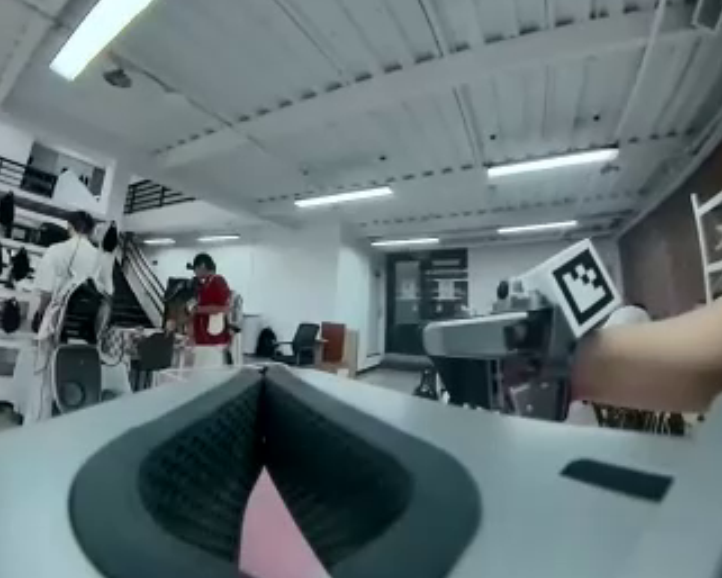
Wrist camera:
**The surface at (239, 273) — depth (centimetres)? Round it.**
582 centimetres

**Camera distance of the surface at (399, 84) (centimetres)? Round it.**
219 centimetres

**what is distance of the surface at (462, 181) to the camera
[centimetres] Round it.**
410 centimetres

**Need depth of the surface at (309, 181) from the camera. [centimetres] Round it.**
430 centimetres

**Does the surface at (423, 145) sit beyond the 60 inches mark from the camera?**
Yes

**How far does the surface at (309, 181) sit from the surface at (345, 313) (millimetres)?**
2157 millimetres

